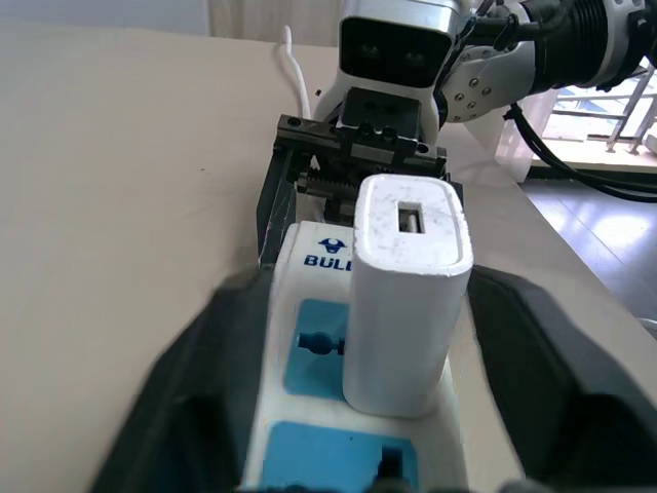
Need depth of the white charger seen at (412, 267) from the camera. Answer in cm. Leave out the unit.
7.7

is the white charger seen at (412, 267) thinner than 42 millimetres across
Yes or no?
Yes.

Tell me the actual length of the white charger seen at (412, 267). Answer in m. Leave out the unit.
0.060

